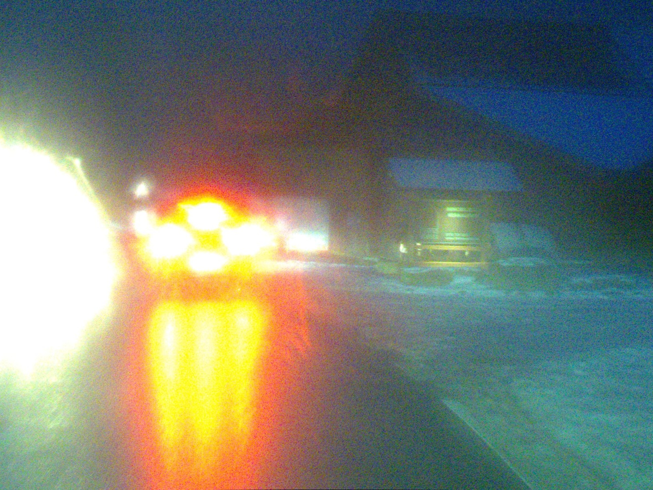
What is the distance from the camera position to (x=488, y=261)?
3237 centimetres

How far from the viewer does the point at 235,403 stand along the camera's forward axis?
1132cm

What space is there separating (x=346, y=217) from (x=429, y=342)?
131ft

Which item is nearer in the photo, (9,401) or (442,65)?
(9,401)

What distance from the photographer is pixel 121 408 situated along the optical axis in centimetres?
1105

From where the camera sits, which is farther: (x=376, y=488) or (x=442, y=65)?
(x=442, y=65)

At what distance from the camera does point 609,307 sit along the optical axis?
75.5 feet

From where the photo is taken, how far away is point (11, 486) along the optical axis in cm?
791

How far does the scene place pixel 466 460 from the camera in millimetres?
8688

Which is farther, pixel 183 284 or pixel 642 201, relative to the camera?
pixel 642 201

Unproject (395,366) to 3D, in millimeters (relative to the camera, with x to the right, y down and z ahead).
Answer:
(712, 1241, 14408)

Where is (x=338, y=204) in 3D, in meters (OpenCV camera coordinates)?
(0.47, -1.61, 55.43)

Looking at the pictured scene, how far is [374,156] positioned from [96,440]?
4375 cm

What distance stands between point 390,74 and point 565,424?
42.7 metres

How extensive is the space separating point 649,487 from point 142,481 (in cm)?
291

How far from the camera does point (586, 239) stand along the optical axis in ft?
120

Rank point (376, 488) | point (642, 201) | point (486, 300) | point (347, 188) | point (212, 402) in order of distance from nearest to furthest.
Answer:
point (376, 488) < point (212, 402) < point (486, 300) < point (642, 201) < point (347, 188)

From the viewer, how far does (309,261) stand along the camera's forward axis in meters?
55.4

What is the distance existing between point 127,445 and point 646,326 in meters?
11.5

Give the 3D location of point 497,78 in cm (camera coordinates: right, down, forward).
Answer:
(580, -560, 4731)

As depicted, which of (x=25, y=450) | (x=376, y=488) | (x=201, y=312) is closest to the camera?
(x=376, y=488)

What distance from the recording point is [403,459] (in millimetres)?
8766

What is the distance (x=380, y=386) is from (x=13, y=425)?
3623 mm
